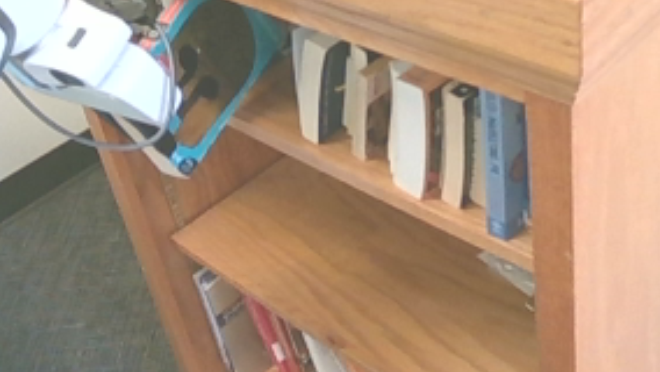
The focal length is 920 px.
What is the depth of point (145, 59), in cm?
79.5
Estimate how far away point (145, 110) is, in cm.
79.9
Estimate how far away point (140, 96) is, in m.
0.793
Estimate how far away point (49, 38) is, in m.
0.773
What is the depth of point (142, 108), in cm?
79.7
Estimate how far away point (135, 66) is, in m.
0.790
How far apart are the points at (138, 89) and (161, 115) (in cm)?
3.5
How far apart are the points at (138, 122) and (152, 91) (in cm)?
9.8
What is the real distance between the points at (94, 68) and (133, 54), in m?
0.041
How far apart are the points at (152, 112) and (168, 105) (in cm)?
1.8
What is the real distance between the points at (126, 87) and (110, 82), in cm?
1.4
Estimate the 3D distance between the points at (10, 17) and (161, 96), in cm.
14.6
